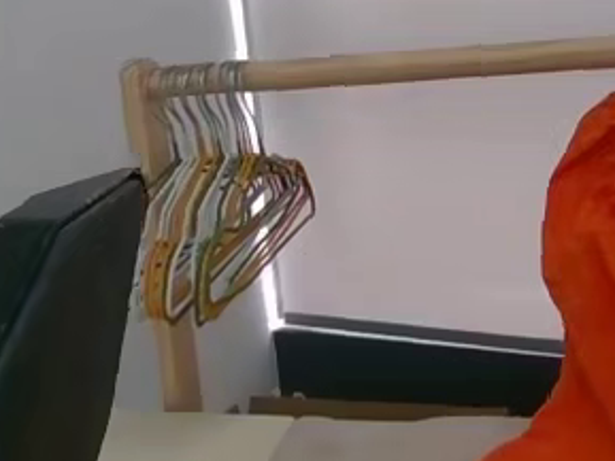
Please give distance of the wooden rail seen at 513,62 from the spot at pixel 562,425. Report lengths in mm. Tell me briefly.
The distance is about 292 mm.
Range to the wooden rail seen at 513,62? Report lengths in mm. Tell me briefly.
It's 666 mm away.
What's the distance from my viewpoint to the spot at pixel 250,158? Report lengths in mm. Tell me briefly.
Somewhere near 874 mm.
